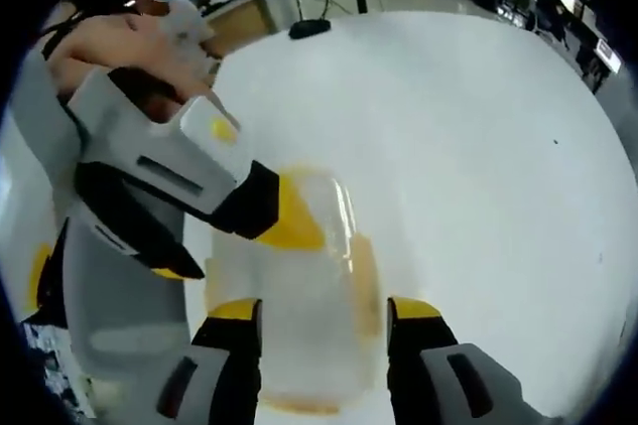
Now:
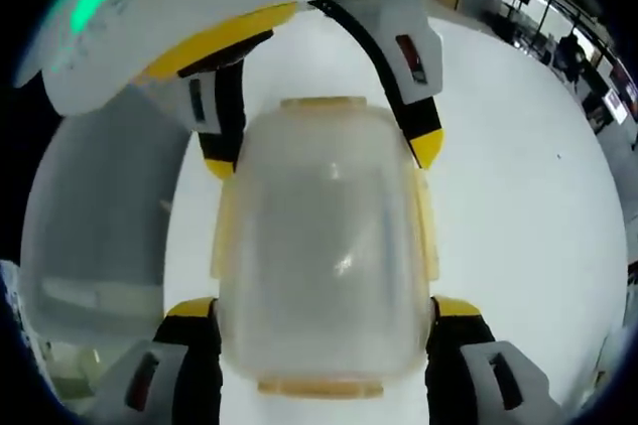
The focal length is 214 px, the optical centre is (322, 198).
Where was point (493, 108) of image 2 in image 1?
[474, 105]
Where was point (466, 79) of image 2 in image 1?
[441, 78]
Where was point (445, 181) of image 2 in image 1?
[416, 212]
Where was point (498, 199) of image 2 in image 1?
[479, 218]
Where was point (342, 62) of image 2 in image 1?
[307, 95]
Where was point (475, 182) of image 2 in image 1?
[450, 205]
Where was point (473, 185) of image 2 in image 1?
[448, 209]
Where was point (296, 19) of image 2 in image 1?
[264, 48]
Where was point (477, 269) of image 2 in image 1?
[453, 296]
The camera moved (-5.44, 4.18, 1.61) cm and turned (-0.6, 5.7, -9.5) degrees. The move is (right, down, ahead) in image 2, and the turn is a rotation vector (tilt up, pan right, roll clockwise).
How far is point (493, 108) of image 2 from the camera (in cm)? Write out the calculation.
Match in image 1: (474, 105)
Lens distortion: too large to triangulate
Estimated depth ~ 23.2 cm
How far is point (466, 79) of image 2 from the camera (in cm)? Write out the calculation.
Match in image 1: (441, 78)
Lens distortion: too large to triangulate
Estimated depth ~ 25.9 cm
